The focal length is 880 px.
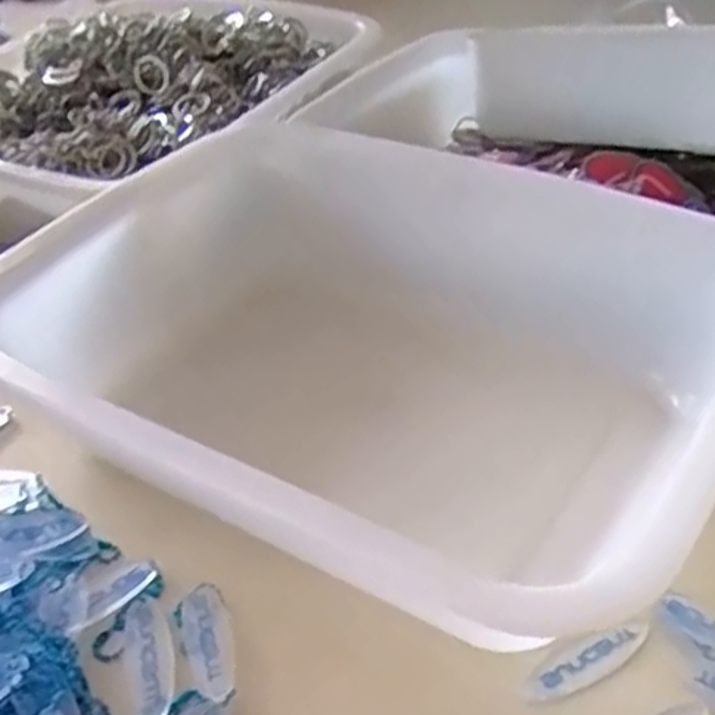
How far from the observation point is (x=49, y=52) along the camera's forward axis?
687 millimetres

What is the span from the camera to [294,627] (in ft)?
1.12

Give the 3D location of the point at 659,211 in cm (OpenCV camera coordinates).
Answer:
(14.8, -7.1, 42.9)

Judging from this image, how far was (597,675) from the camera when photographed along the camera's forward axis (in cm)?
31.9

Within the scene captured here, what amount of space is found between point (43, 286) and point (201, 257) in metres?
0.09

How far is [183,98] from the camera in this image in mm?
628

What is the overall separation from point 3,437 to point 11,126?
0.31 m

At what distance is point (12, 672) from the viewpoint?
0.964 ft

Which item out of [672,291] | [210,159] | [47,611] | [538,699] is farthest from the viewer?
[210,159]

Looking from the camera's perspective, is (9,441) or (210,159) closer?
(9,441)

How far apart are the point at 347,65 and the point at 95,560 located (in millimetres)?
430

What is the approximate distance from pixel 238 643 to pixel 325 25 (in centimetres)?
55.4

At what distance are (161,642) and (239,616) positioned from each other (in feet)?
0.10

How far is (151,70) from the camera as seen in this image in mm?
655

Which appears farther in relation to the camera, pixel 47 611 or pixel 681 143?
pixel 681 143

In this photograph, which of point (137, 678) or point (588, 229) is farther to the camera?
point (588, 229)

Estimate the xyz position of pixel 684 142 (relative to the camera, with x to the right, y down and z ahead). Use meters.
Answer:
(0.201, -0.132, 0.540)

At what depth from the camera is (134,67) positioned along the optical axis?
25.93 inches

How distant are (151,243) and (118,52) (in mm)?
253

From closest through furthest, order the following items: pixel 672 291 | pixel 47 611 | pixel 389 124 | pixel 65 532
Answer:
1. pixel 47 611
2. pixel 65 532
3. pixel 672 291
4. pixel 389 124

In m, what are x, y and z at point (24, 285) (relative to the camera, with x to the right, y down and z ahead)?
(-0.160, -0.034, 0.435)

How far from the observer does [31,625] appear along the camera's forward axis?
326 mm

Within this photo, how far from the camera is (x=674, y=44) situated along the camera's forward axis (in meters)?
0.52
